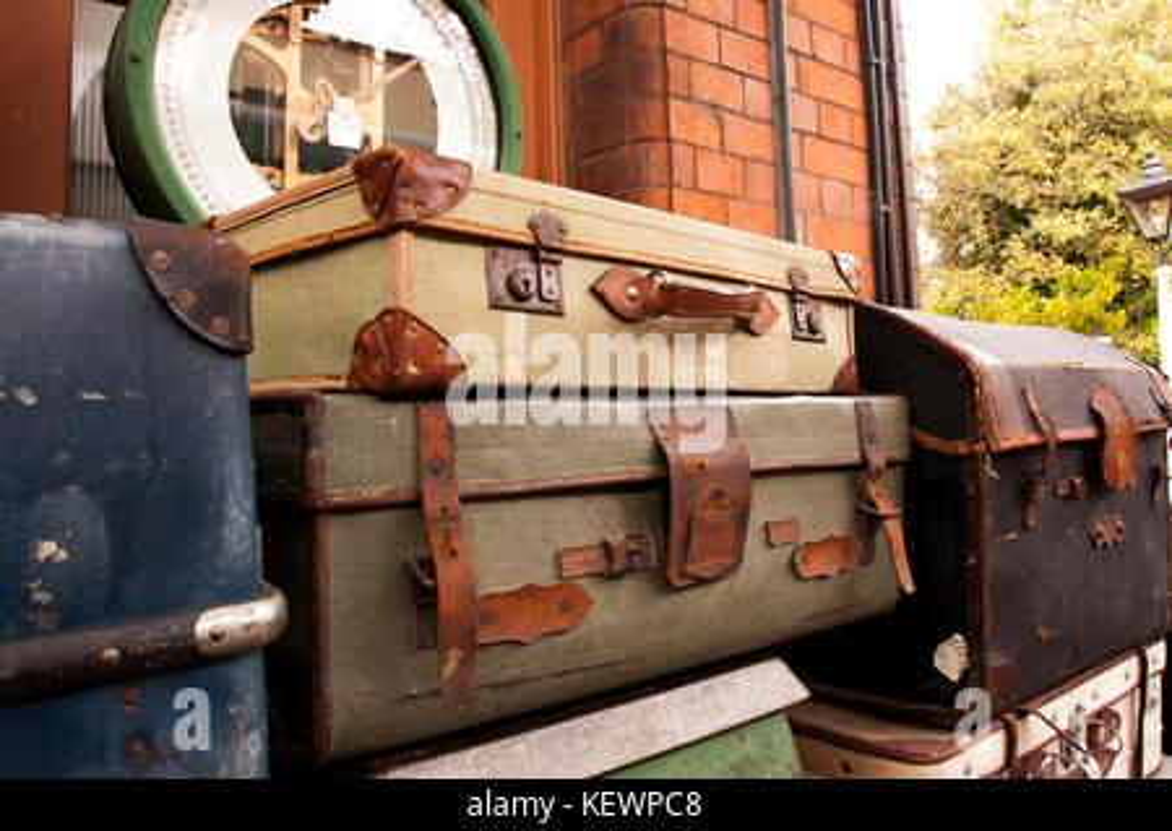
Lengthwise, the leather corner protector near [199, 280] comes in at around 123 mm.
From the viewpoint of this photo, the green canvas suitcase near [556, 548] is 1000 mm away.
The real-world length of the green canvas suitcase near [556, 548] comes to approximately 622 mm.
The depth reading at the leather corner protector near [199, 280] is 732 mm.
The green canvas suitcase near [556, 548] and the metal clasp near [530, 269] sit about 285 mm from each other.
